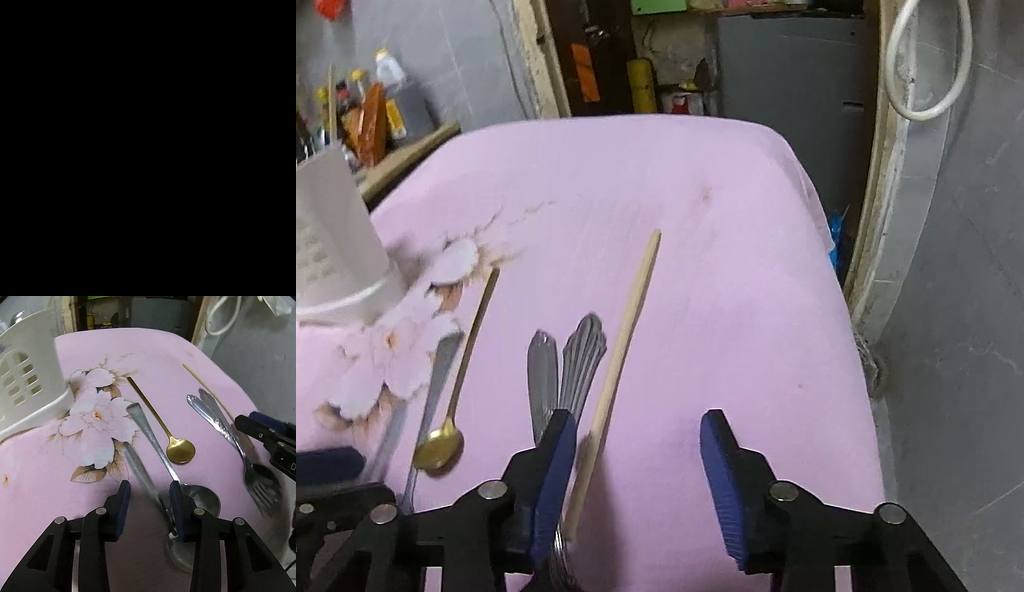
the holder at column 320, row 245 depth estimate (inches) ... 7.0
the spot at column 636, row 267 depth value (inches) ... 8.4
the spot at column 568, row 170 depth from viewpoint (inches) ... 13.2
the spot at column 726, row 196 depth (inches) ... 10.4
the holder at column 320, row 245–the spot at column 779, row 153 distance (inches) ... 15.7
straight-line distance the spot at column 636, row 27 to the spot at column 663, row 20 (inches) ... 5.6
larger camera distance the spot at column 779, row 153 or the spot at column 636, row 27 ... spot at column 636, row 27
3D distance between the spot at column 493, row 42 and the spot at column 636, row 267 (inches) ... 27.9
